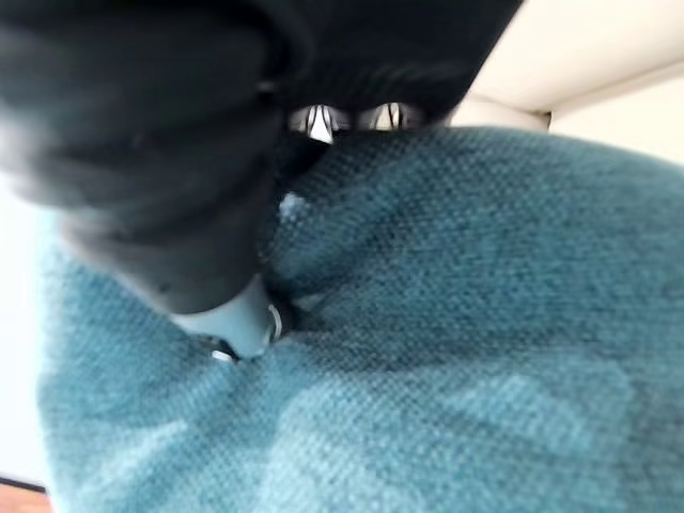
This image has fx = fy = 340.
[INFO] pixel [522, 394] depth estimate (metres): 0.071
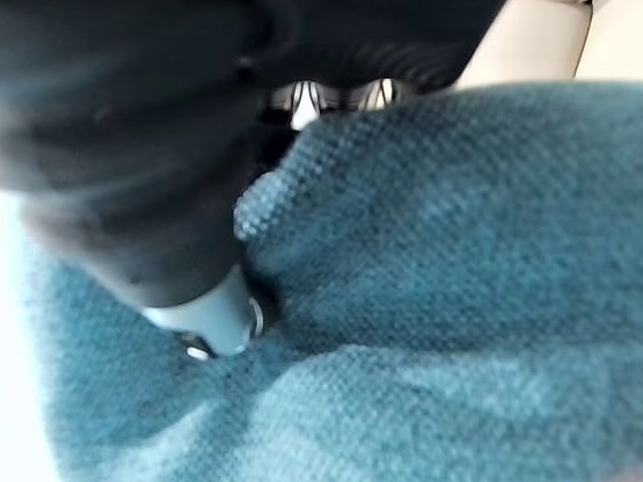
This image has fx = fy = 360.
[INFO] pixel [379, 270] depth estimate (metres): 0.084
